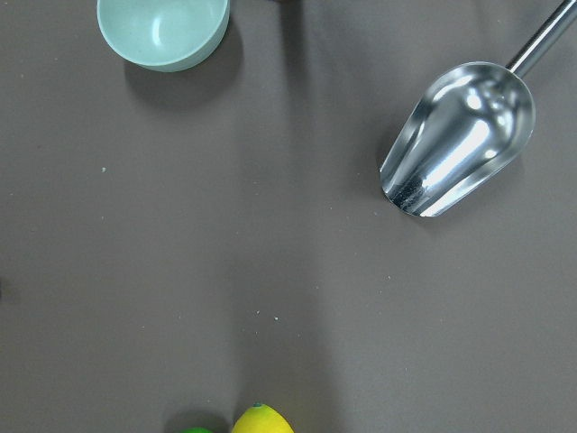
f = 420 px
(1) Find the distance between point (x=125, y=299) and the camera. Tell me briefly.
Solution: Looks like 44.0 centimetres.
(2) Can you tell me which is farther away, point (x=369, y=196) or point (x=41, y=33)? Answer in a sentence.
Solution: Point (x=41, y=33), it's more distant.
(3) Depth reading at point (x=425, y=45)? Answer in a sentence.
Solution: I'd say 41.9 centimetres.
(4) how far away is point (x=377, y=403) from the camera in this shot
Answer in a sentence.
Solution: I'd estimate 39.4 centimetres.
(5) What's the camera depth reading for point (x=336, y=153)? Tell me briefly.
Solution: Estimated at 42.2 centimetres.
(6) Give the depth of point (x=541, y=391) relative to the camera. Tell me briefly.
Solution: 37.5 centimetres or so.
